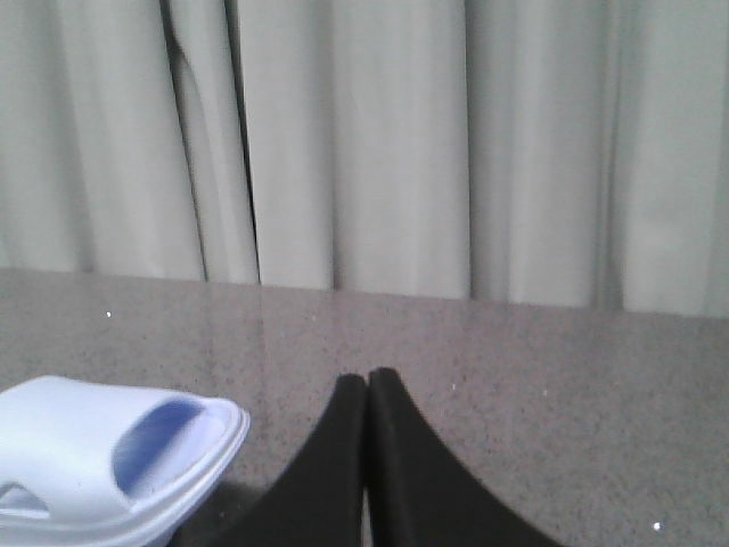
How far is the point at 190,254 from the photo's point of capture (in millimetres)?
723

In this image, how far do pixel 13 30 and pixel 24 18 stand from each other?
0.79 inches

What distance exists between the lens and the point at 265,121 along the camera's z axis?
63.9 cm

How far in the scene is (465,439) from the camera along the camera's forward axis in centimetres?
40.2

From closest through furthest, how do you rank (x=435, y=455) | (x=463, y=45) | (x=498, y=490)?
1. (x=435, y=455)
2. (x=498, y=490)
3. (x=463, y=45)

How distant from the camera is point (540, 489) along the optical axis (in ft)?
1.157

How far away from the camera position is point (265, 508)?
2.72 inches

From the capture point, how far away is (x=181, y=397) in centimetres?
29.0

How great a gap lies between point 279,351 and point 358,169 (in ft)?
0.796

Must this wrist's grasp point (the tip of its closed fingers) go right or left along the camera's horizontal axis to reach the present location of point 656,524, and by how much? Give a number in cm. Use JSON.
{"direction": "right", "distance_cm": 16.5}

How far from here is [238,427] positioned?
0.929 feet

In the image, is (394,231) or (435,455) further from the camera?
(394,231)

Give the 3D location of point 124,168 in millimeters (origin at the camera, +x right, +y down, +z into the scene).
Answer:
(-305, -117, 702)

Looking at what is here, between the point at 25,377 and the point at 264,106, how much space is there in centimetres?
36.1

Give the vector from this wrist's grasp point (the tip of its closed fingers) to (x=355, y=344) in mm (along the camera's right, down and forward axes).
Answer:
(-13, 50, 431)

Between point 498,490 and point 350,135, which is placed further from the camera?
point 350,135

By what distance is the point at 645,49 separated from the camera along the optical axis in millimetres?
549

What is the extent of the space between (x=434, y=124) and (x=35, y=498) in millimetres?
486

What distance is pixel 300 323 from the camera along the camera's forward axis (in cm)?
59.5

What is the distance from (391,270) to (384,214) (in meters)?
0.069

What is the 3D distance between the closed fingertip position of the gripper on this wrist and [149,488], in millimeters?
169

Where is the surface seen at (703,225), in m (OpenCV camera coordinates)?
(0.343, -0.037, 0.577)

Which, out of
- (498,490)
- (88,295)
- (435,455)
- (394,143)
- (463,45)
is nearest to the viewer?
(435,455)

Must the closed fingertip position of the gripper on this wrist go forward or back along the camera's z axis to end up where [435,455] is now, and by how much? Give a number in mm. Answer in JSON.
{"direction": "back", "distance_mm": 36}

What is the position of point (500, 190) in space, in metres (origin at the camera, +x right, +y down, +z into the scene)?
(0.148, -0.079, 0.624)

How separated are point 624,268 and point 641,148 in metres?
0.129

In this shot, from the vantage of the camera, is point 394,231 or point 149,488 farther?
point 394,231
